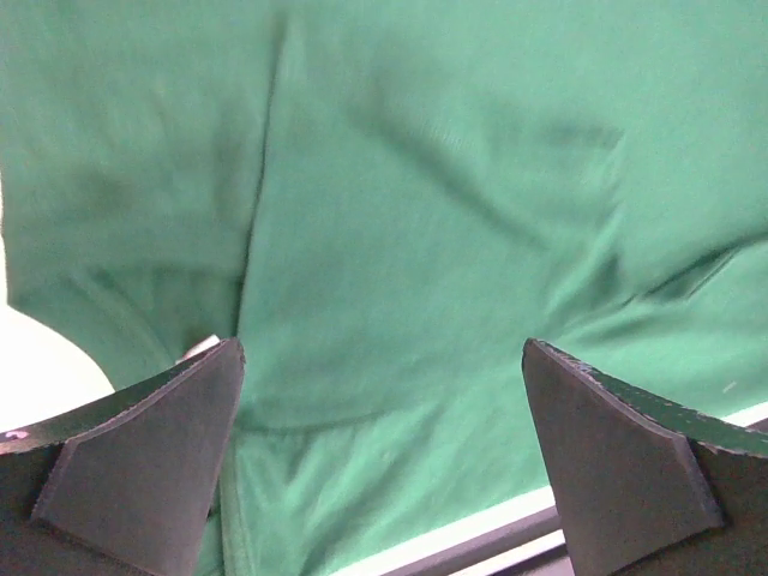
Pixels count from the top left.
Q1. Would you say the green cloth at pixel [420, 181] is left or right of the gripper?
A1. right

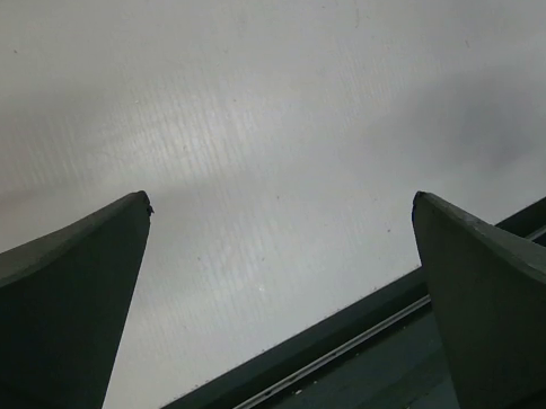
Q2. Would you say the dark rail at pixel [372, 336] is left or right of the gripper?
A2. right

